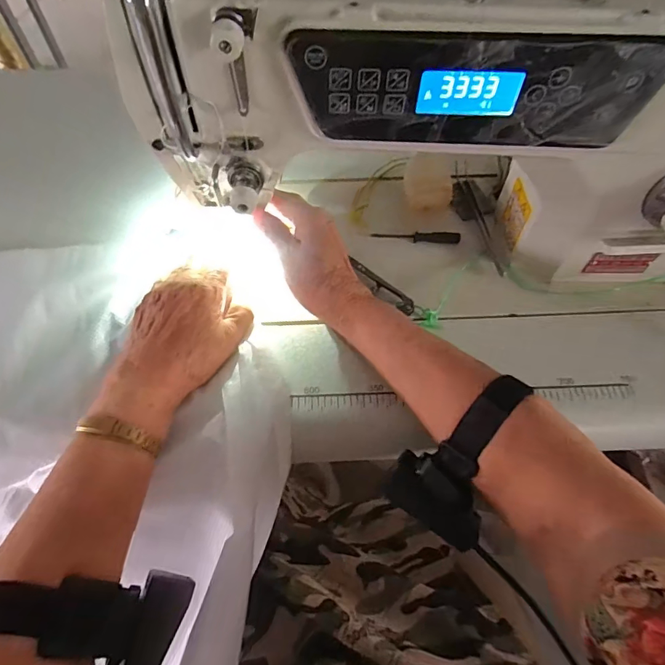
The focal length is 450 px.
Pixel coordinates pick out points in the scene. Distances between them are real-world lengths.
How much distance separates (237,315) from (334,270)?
3.41 inches

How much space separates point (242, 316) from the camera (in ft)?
1.19

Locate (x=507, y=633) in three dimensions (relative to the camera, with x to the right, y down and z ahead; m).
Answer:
(0.161, 0.277, 0.417)

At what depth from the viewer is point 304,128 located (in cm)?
28.0

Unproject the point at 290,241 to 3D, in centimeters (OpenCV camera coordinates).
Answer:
(-3.3, -7.1, 35.3)

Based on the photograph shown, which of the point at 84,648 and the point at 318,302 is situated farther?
the point at 318,302

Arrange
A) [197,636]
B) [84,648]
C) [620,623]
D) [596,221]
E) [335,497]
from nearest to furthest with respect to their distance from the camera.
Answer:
[620,623] → [84,648] → [197,636] → [596,221] → [335,497]

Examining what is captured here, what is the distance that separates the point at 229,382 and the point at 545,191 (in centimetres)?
27.4

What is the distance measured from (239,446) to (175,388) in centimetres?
6.0

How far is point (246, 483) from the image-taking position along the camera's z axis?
0.31 metres

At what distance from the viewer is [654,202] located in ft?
1.04

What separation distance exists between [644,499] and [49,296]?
0.43 m

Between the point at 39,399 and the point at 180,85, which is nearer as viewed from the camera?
the point at 180,85

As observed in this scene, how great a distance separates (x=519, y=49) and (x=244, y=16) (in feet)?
0.46

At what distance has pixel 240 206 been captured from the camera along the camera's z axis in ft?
0.95

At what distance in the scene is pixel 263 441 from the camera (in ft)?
1.06

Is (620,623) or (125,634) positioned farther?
(125,634)

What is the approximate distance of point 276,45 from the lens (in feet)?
0.77

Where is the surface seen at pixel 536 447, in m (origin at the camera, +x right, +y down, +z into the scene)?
(0.116, 0.066, 0.258)

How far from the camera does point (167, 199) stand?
461mm

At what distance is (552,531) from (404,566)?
0.931 feet

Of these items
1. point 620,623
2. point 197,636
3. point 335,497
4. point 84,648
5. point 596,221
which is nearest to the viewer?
point 620,623

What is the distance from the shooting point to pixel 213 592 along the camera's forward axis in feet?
0.94
